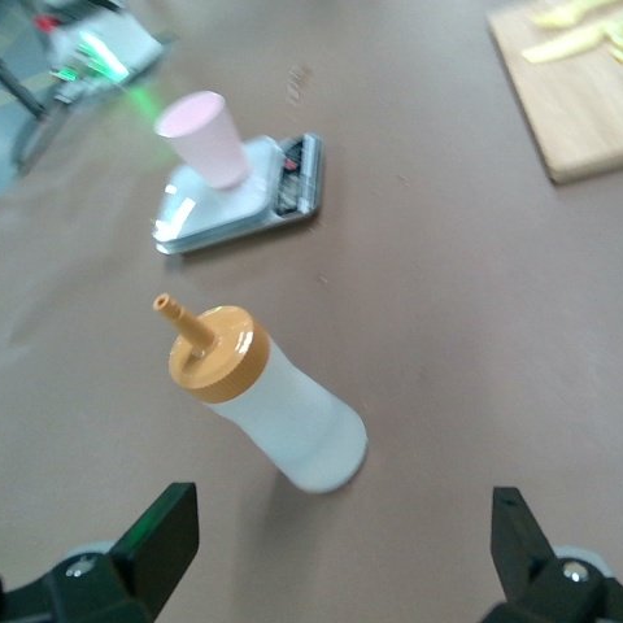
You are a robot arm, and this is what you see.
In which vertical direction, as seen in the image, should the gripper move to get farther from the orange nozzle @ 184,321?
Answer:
Down.
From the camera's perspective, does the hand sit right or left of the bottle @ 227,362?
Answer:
Right.
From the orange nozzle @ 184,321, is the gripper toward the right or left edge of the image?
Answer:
Right.
